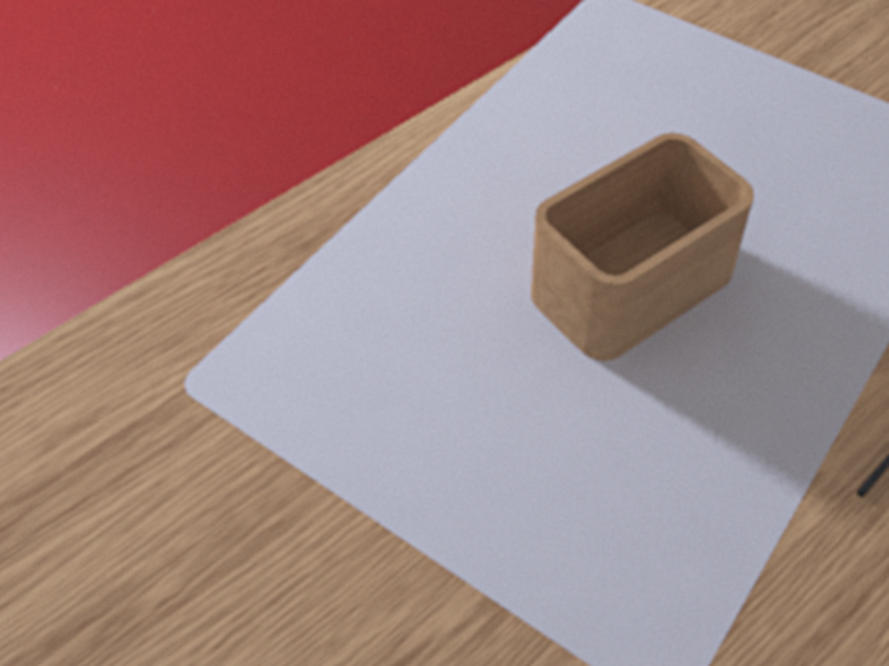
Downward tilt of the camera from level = 53°
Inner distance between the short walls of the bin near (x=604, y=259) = 4.9 inches
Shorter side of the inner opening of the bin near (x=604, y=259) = 2.9 inches
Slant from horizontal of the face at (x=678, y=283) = 90°
